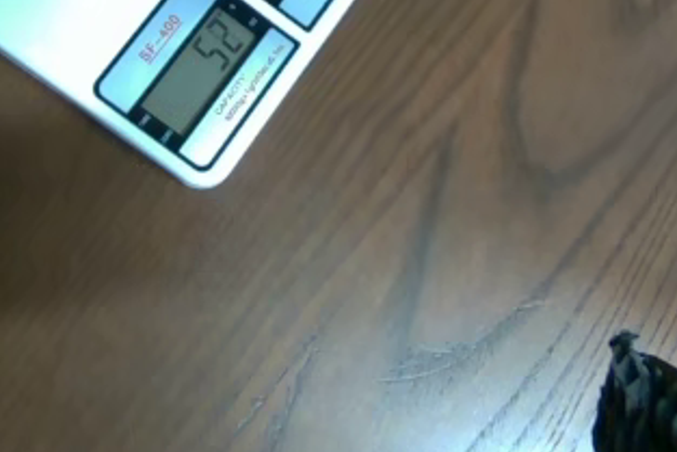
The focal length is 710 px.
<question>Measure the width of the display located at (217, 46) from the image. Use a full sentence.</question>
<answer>To grasp the display located at (217, 46), the gripper must open about 2.1 centimeters.</answer>
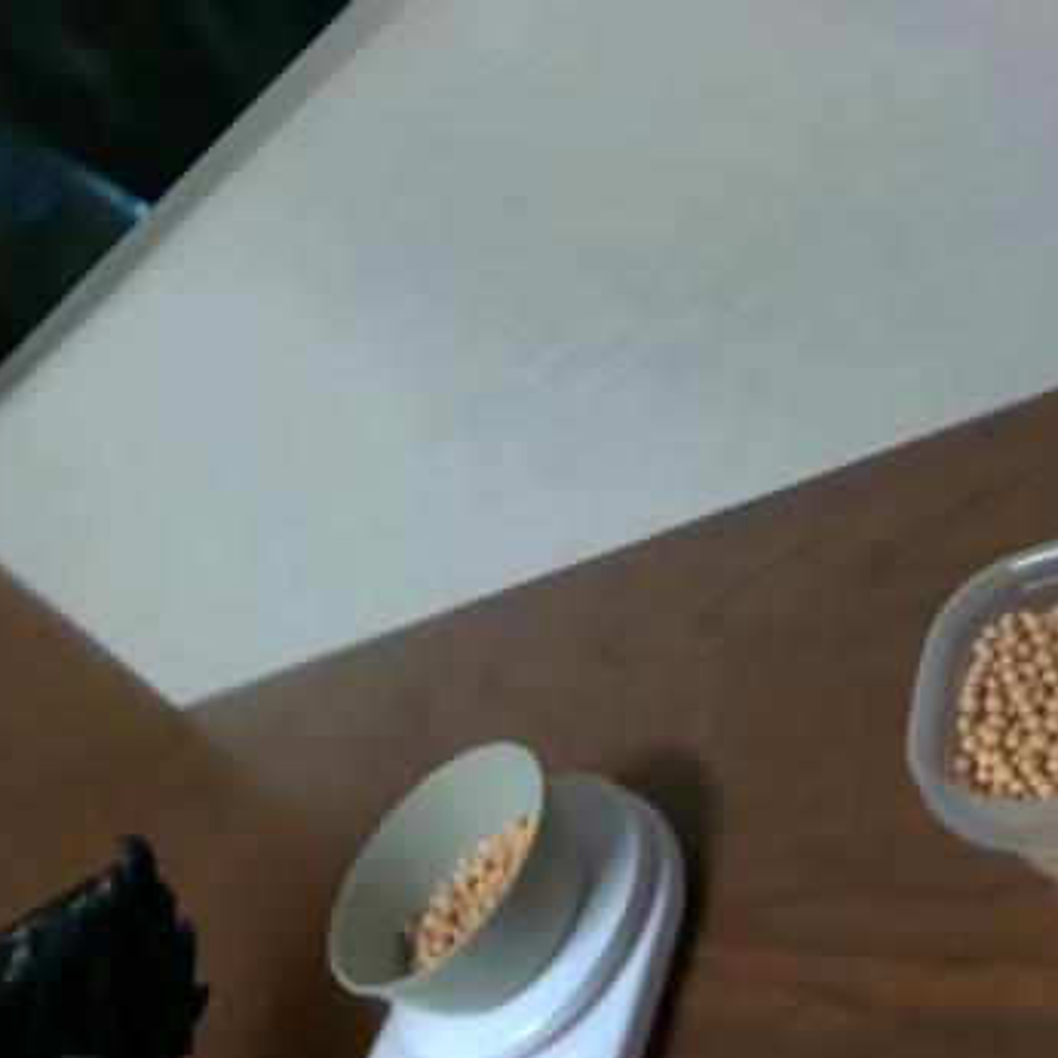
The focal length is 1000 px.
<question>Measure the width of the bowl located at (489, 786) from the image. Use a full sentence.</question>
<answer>To grasp the bowl located at (489, 786), the gripper must open about 11.2 centimeters.</answer>
